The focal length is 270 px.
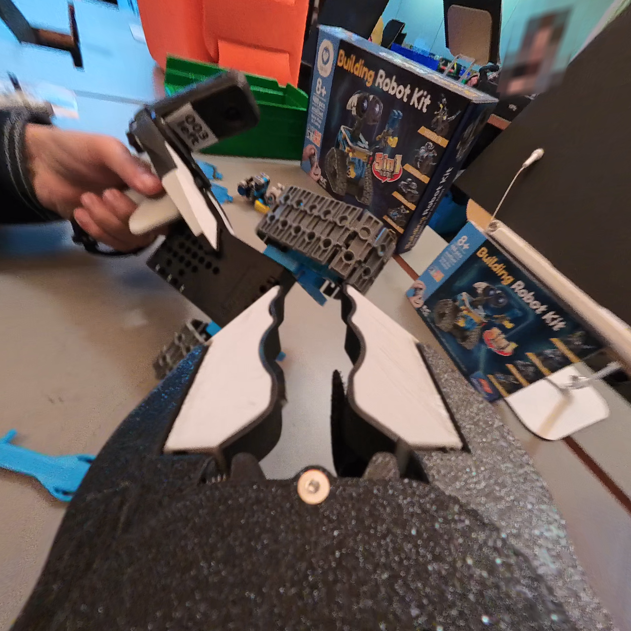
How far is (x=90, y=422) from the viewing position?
7.90 inches

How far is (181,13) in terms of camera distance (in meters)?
0.548

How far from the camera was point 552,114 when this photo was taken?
291mm

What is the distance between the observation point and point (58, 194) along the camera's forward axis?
233 millimetres

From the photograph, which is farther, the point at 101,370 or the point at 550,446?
the point at 550,446

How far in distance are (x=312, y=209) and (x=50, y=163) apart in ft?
0.784

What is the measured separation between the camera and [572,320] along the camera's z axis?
245 millimetres

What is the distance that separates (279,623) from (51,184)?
1.091 ft

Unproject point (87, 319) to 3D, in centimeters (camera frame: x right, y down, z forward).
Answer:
(-21.2, 0.3, 25.2)

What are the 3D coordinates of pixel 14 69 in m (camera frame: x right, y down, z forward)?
(-0.608, -0.499, 0.548)

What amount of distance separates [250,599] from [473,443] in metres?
0.053

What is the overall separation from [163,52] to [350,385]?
100.5 cm

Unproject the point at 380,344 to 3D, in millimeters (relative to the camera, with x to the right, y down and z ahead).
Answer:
(23, 10, 93)

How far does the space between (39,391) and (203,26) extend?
2.388ft

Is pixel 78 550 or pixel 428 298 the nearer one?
pixel 78 550

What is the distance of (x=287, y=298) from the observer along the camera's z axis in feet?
1.111

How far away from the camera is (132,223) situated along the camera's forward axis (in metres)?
0.204

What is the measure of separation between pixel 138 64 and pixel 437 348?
1108mm

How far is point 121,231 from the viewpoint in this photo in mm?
235

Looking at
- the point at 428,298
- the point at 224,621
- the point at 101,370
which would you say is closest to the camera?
the point at 224,621

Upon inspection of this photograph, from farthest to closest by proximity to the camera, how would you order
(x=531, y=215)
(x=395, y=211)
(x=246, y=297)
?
(x=395, y=211), (x=531, y=215), (x=246, y=297)

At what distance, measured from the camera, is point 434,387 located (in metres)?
0.077

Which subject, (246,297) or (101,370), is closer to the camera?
(246,297)
